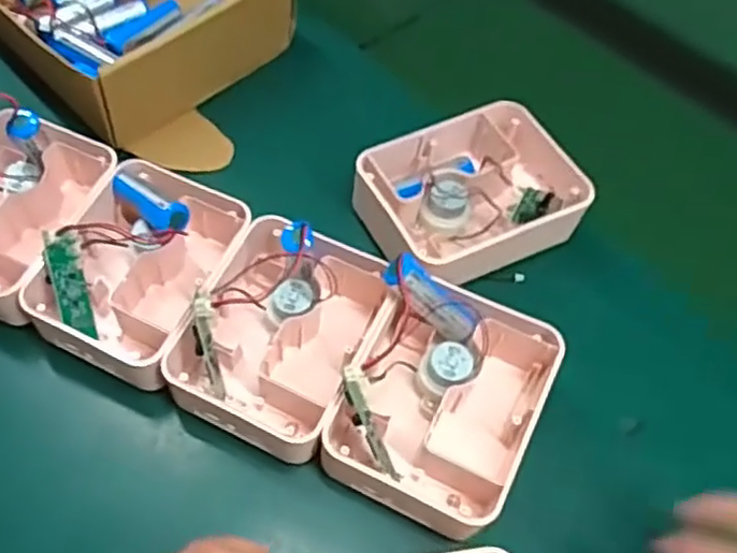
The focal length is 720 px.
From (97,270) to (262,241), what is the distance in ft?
0.372

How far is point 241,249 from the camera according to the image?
1.447 ft

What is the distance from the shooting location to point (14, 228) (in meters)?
0.451

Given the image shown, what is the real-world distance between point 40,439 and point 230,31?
0.309 meters

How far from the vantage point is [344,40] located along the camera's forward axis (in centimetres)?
60.9

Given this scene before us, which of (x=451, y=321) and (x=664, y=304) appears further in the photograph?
(x=664, y=304)

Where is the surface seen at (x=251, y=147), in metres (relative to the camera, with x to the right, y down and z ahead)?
(-0.089, -0.093, 0.535)

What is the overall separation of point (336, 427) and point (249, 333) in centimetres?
8.9

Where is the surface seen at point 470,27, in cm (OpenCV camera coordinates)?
(8.0, -21.2, 67.4)

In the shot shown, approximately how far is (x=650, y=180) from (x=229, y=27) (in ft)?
1.180

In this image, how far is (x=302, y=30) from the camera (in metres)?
0.595

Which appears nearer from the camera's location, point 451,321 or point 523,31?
point 451,321

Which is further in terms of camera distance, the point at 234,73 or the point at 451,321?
the point at 234,73

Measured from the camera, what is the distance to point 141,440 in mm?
410

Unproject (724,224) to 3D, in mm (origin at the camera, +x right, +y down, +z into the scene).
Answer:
(263, -35, 610)

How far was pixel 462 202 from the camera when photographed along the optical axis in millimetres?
479

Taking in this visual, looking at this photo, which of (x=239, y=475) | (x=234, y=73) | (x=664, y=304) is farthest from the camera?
(x=664, y=304)

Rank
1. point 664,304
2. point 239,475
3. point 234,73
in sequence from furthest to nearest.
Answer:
1. point 664,304
2. point 234,73
3. point 239,475

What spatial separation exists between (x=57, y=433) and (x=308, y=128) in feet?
0.941

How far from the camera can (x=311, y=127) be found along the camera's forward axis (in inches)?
21.88

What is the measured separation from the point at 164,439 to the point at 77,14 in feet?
1.160

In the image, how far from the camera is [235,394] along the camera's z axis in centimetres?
42.1

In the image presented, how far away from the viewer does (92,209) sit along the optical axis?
445mm
